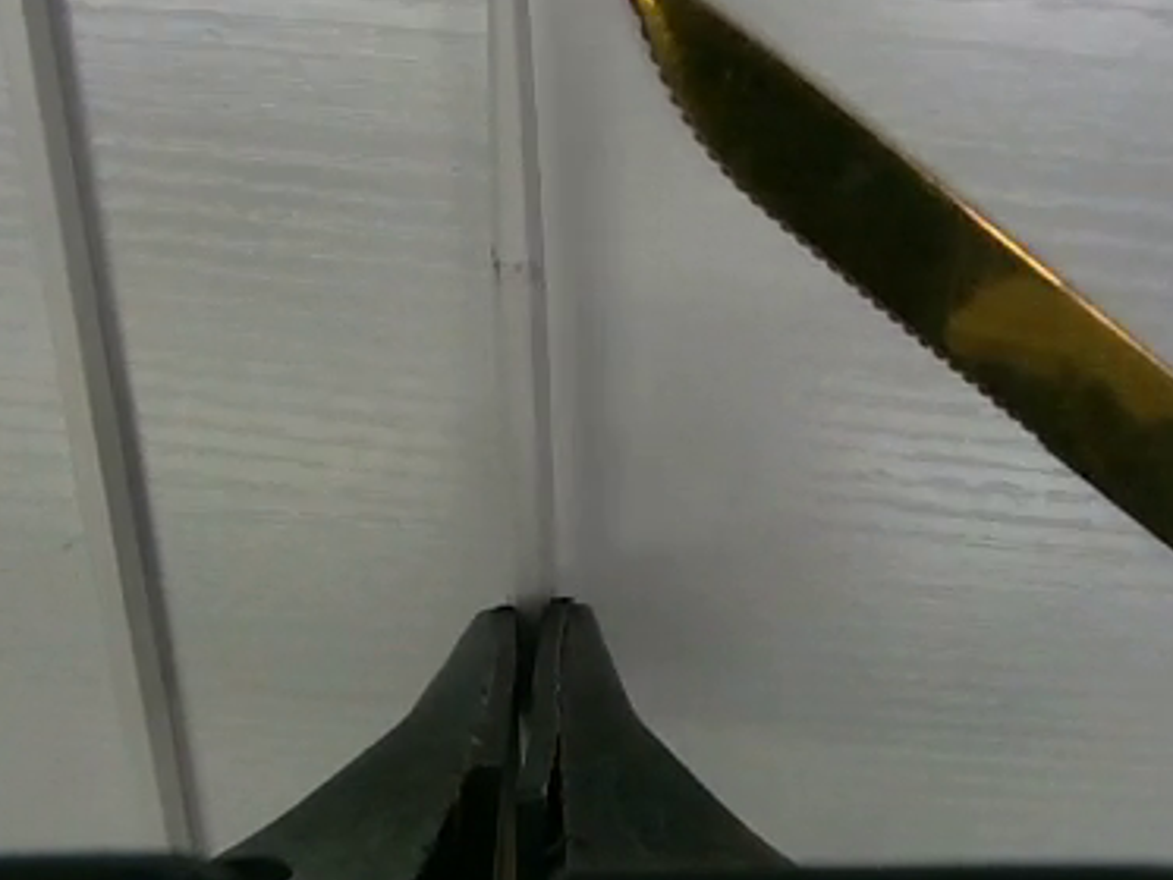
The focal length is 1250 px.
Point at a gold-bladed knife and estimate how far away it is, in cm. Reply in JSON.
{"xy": [948, 278], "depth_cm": 14.5}
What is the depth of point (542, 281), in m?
0.15
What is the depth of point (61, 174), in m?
0.15
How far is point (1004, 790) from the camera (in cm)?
17.0
